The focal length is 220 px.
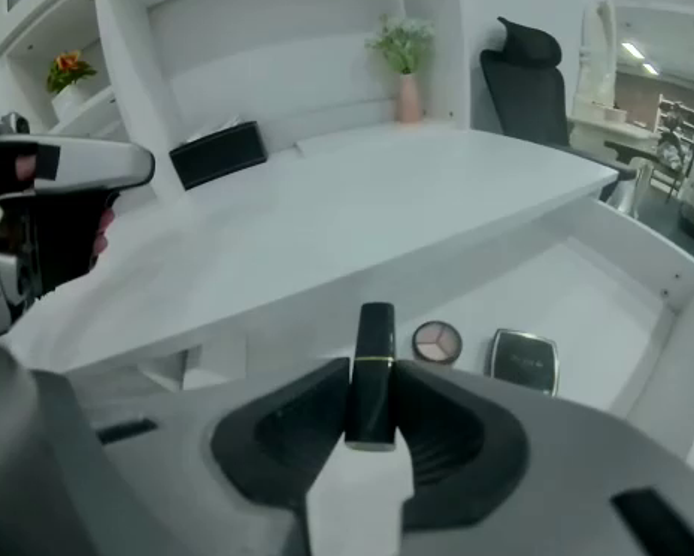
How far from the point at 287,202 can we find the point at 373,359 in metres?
0.205

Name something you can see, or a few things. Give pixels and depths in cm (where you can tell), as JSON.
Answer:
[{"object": "open white drawer", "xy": [590, 295]}, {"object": "small round eyeshadow compact", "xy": [438, 343], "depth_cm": 20.5}, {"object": "black lipstick", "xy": [373, 372], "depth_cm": 11.3}, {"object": "square black compact", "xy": [523, 359], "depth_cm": 16.3}]

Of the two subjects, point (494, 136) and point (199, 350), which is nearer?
point (199, 350)

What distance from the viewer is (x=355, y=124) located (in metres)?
0.578

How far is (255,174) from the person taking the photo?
404 millimetres

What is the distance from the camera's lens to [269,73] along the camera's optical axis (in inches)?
17.75

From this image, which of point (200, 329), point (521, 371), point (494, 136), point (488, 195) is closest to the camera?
point (200, 329)

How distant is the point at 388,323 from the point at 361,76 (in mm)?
710

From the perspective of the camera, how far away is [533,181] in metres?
0.184

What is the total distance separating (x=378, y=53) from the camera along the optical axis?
46.4cm

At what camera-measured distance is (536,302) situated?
21.7 cm

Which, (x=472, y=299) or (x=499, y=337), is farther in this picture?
(x=472, y=299)

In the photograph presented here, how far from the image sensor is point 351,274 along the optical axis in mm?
138

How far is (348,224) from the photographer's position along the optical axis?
18.3 centimetres

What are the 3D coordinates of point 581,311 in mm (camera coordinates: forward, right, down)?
(187, 276, 49)

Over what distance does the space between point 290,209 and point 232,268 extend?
9.5 centimetres

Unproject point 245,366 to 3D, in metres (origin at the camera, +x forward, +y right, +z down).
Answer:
(0.243, -0.114, 0.100)

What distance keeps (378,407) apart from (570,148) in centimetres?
67.3
